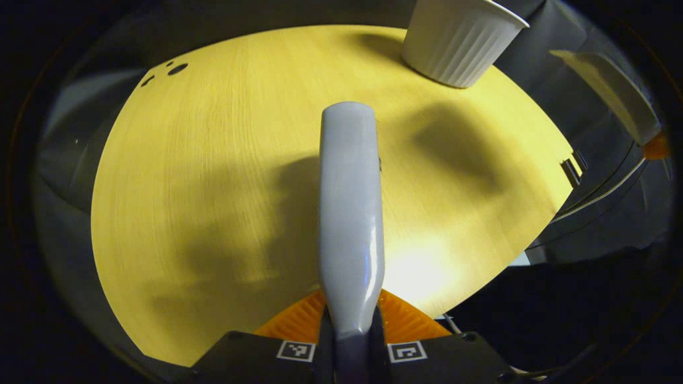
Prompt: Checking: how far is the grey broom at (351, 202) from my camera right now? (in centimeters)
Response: 10.8

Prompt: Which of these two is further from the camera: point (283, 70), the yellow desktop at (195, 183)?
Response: point (283, 70)

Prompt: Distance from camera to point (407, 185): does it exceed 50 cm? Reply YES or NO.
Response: NO

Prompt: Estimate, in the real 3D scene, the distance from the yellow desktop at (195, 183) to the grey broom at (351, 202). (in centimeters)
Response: 17.4

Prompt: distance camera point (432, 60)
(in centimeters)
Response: 26.7

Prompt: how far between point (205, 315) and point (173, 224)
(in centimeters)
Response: 10.6

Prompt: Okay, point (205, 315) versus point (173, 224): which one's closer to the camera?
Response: point (205, 315)

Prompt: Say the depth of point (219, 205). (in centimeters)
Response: 17.8

